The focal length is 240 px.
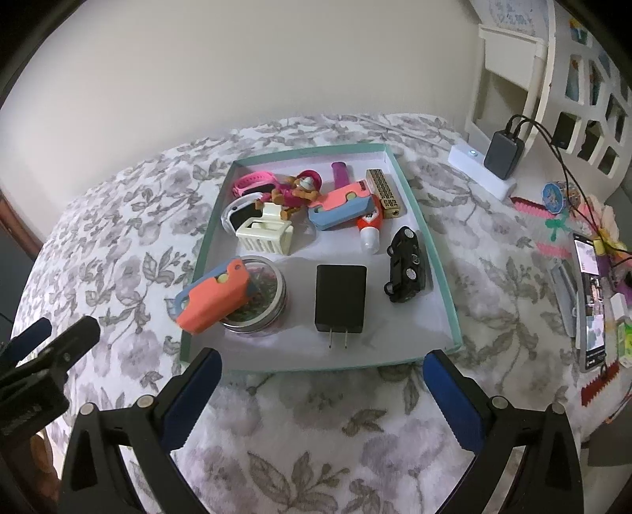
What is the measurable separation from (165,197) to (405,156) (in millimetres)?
415

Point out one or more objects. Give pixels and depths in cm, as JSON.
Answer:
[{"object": "tray", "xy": [434, 253], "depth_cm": 20.6}]

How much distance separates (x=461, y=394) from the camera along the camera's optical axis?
70 millimetres

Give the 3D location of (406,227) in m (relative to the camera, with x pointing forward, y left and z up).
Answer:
(0.220, -0.083, 0.049)

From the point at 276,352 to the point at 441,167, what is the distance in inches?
13.74

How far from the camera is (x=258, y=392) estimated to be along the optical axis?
0.186 m

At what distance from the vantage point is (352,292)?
0.193 meters

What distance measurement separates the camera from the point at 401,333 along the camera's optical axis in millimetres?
200

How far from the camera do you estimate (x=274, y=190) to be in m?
0.243

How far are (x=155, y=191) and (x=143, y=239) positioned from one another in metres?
0.134

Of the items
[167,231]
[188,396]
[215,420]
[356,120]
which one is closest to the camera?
[188,396]

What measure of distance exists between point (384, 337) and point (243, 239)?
6.56 inches

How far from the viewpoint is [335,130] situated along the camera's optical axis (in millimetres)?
401

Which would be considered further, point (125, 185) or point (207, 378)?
point (125, 185)

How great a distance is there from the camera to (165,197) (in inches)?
14.00

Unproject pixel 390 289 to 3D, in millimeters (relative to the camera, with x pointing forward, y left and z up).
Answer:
(215, -64, -10)

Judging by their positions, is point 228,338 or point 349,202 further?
point 349,202

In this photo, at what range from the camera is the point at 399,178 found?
0.280 meters
